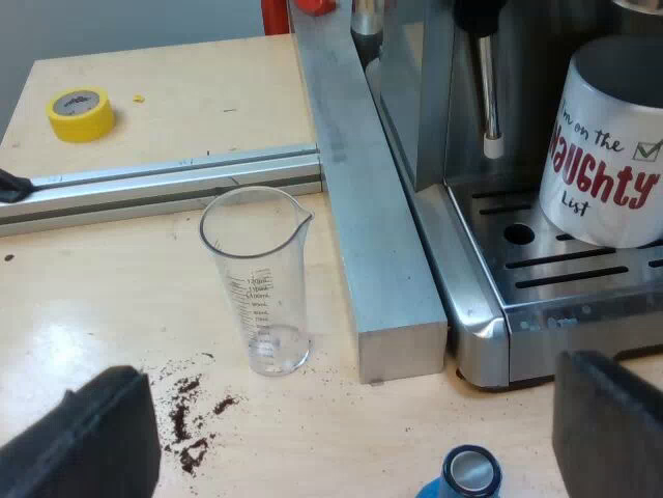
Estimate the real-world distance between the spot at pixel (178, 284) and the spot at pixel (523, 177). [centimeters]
About 24.9 centimeters apart.
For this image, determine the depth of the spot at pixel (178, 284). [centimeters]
Depth: 44.4 centimeters.
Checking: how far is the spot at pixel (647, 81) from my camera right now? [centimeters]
Looks like 32.6 centimeters.
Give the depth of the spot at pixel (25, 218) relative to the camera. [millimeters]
Close to 482 millimeters.
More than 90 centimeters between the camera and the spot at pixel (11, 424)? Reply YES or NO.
NO
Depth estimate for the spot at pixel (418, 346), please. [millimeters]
That's 363 millimeters.
